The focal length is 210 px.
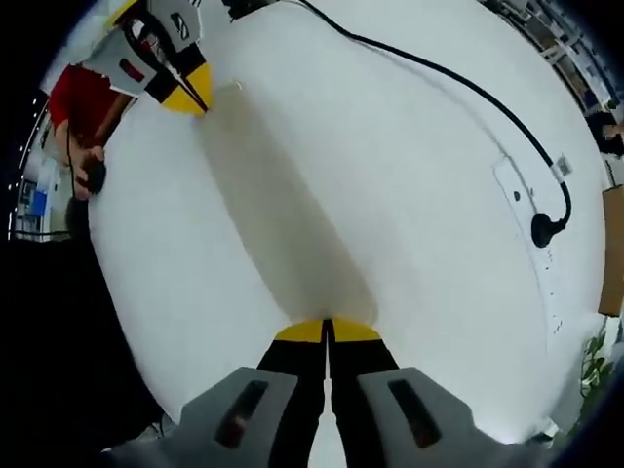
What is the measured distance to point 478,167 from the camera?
0.472 ft

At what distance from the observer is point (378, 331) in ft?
0.47

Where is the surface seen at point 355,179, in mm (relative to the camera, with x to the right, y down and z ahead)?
(25, -37, 154)

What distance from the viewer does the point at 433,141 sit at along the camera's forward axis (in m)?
0.15

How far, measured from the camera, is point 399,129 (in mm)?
154

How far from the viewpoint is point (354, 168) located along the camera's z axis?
0.508 ft

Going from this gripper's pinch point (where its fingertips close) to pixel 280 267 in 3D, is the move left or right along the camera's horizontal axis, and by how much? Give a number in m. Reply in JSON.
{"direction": "left", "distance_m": 0.044}

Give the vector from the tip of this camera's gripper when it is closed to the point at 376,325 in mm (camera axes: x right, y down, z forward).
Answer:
(31, 20, 16)

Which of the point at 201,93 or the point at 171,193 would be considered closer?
the point at 201,93

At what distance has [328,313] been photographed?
0.15 meters

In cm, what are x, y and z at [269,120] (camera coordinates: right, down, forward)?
(-4.9, -9.9, 16.6)

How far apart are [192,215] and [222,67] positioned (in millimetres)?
197

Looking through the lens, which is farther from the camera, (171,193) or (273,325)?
(171,193)

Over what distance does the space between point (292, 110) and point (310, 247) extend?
0.403ft

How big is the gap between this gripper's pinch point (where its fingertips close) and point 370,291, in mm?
32

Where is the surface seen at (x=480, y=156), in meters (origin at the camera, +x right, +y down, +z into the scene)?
(0.149, -0.068, 0.144)

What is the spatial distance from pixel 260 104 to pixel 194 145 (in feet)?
0.27

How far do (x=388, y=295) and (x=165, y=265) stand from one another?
215mm

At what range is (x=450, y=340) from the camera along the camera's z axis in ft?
0.44

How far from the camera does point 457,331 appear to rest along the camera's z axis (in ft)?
0.44

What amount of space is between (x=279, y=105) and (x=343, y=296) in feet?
0.58

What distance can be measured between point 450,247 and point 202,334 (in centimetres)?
23.8

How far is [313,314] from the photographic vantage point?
14.9 cm

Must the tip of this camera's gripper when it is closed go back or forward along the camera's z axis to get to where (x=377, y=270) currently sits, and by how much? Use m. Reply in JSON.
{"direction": "forward", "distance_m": 0.019}

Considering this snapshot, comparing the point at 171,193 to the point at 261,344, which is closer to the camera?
the point at 261,344
